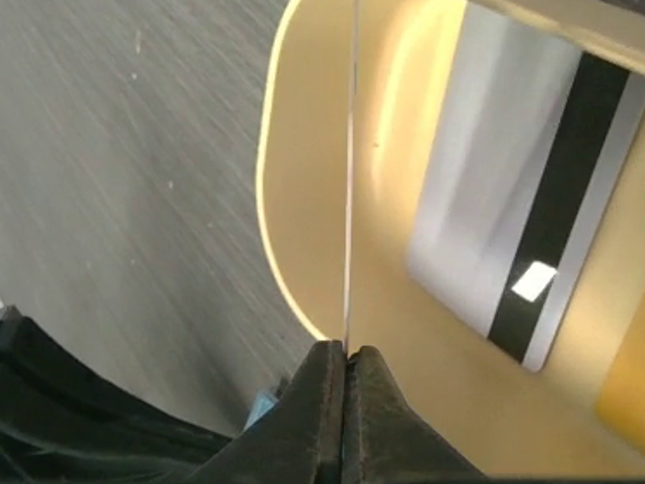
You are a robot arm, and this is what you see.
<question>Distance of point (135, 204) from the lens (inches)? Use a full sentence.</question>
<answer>The camera sees point (135, 204) at a depth of 15.5 inches.</answer>
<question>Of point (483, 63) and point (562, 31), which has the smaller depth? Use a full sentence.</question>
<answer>Checking point (483, 63) against point (562, 31), the one with less depth is point (562, 31).</answer>
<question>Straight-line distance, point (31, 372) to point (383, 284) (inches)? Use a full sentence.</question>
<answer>distance from point (31, 372) to point (383, 284) is roughly 6.5 inches</answer>
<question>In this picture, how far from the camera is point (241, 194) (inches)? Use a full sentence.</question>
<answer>In this image, the depth of point (241, 194) is roughly 12.1 inches.</answer>
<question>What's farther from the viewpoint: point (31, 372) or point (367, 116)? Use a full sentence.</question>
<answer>Between point (31, 372) and point (367, 116), the one lying at greater depth is point (31, 372).</answer>
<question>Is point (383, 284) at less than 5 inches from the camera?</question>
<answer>no</answer>
